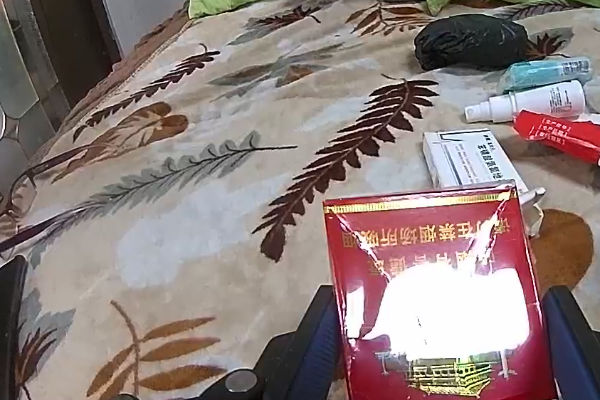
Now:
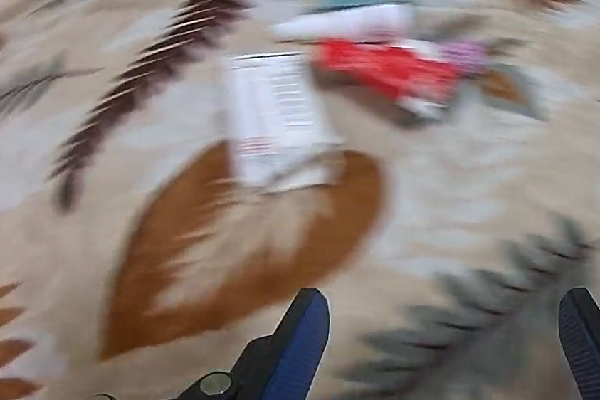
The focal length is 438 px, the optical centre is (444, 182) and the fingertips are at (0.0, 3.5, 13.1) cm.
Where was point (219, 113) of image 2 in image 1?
[427, 180]
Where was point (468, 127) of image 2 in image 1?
out of view
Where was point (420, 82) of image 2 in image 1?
out of view
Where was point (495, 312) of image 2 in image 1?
out of view
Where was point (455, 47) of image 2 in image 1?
out of view
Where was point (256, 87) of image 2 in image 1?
[460, 157]
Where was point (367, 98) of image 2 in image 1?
[558, 166]
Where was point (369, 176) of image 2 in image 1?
[568, 230]
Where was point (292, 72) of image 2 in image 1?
[489, 145]
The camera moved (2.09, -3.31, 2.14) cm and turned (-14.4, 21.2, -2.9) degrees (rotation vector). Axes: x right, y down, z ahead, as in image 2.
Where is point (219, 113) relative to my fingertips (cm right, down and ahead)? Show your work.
Match in image 1: (427, 180)
Lens distortion: too large to triangulate
Depth by eye ≈ 24.4 cm
Right of the camera ≈ -14.0 cm
Down from the camera ≈ -4.3 cm
Offset = (right, down, depth) - fingertips = (-14.0, -4.3, 24.4) - (0.0, 3.5, 13.1) = (-14.0, -7.8, 11.3) cm
Between the fingers? no
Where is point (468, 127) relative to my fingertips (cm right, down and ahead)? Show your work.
Match in image 1: out of view, so can't triangulate
Depth by eye ≈ 29.3 cm
Right of the camera = (x - centre x) * depth / focal length = (468 - 444) * 29.3 / 438 = 1.6 cm
Down from the camera = (y - centre y) * depth / focal length = (127 - 182) * 29.3 / 438 = -3.7 cm
Offset = (right, down, depth) - fingertips = (1.6, -3.7, 29.3) - (0.0, 3.5, 13.1) = (1.6, -7.2, 16.2) cm
Between the fingers? no
